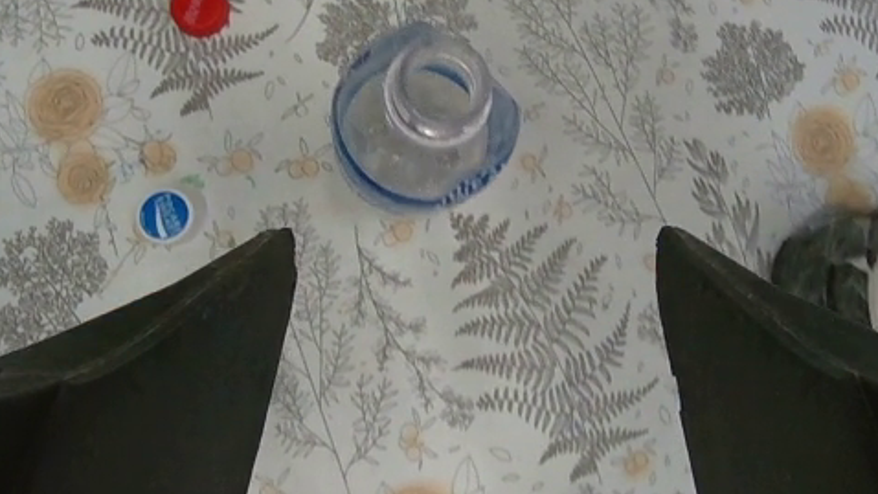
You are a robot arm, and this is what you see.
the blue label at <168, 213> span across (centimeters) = 2.7
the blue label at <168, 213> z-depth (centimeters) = 36.7
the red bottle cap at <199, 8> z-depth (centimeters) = 38.7
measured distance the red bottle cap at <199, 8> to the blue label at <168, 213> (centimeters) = 11.1
